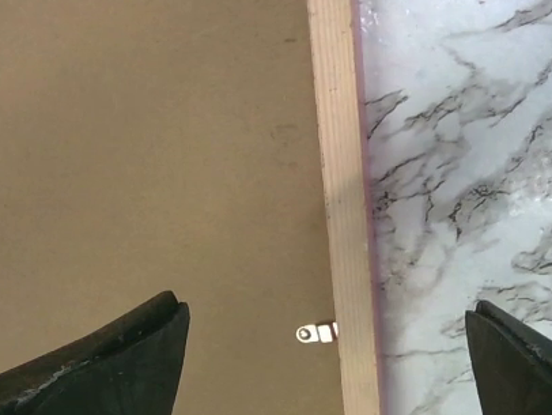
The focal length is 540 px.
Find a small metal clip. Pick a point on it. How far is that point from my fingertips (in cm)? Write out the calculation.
Where the fingertips would meet: pixel (324, 316), depth ≈ 14.9 cm
Small metal clip: pixel (324, 331), depth ≈ 22.2 cm
Ahead = object depth − fingertip depth = 22.2 − 14.9 = 7.3 cm
Right of the fingertips ≈ -0.3 cm
Down from the fingertips ≈ 1.6 cm
Distance = √(ahead² + right² + down²) = √(7.3² + (-0.3)² + 1.6²) = 7.5 cm
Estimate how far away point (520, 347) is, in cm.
10.5
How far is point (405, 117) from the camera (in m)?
0.202
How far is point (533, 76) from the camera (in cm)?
19.0
